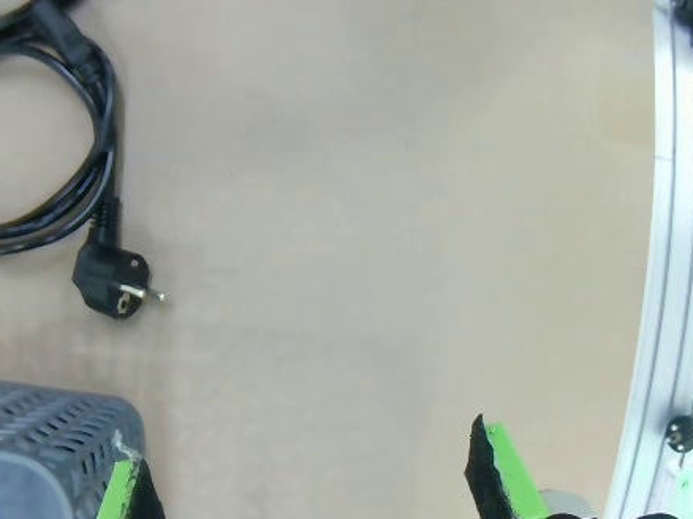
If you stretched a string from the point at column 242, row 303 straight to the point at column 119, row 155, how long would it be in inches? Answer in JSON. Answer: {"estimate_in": 4.4}
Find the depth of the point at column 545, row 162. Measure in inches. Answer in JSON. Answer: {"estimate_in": 12.6}
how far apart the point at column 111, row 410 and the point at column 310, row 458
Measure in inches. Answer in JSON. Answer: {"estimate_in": 4.7}
